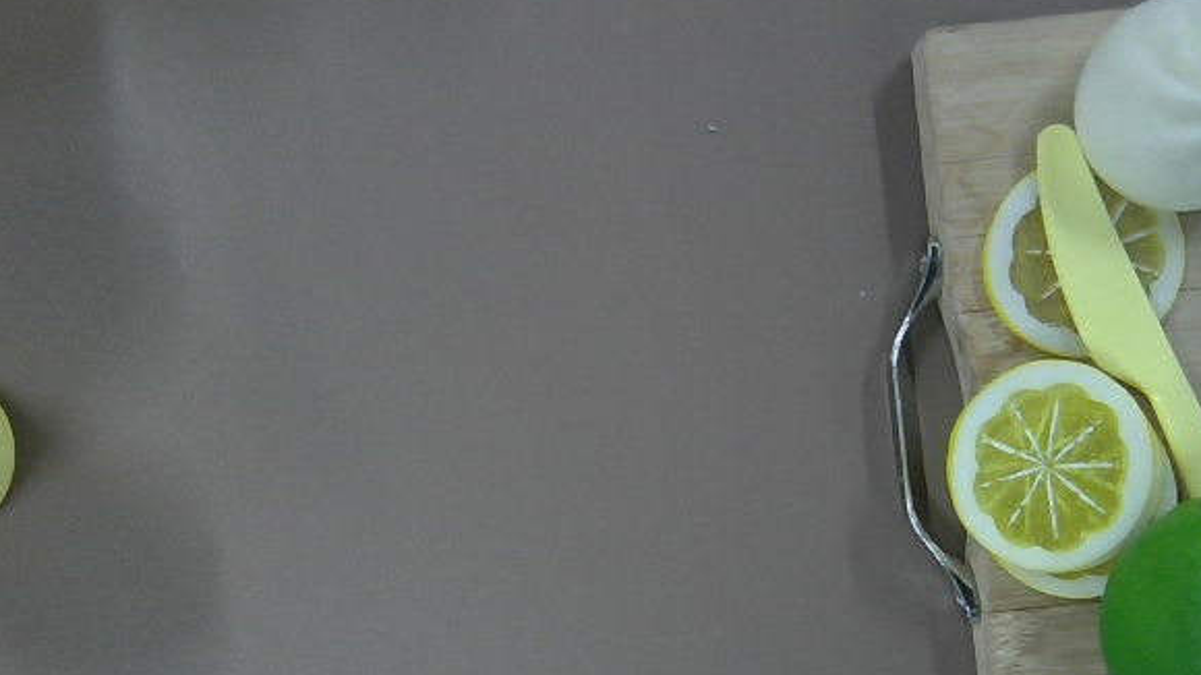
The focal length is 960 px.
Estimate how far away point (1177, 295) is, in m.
0.283
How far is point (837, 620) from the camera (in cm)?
29.7
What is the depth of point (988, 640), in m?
0.283
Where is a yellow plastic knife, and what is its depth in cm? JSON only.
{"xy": [1108, 305], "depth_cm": 27.2}
